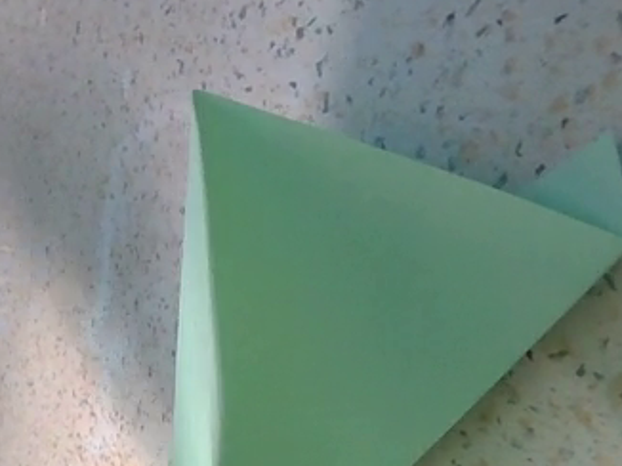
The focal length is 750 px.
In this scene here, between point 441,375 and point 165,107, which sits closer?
point 441,375

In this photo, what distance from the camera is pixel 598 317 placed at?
0.379 ft

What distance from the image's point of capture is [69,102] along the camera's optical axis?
12.73 inches

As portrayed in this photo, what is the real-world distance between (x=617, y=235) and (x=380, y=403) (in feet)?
0.145

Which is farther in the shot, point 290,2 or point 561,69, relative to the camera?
point 290,2

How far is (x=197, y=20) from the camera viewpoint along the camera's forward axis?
0.223 metres

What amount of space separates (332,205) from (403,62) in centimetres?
4.7

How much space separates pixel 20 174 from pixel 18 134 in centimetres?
2.3

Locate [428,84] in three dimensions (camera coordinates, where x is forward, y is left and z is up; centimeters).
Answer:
(14.5, -2.1, 2.7)

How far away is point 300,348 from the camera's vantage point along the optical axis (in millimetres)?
117

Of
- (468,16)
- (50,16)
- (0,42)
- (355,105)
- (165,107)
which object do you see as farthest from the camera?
(0,42)

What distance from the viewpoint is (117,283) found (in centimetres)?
27.2

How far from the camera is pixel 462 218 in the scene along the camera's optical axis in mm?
117

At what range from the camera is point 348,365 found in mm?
121

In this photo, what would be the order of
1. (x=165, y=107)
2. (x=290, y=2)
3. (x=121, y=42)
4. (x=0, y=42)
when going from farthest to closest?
(x=0, y=42) > (x=121, y=42) > (x=165, y=107) > (x=290, y=2)

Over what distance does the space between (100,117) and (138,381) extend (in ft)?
0.348

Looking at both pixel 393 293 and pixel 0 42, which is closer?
pixel 393 293

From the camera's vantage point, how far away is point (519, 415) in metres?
0.126

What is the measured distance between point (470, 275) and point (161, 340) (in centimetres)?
14.5

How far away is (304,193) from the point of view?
0.385ft

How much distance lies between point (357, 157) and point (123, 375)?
0.175 meters

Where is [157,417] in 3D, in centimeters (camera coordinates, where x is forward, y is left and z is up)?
(24.0, 5.1, -6.1)

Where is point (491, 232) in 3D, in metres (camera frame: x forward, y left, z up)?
(0.116, -0.026, 0.000)
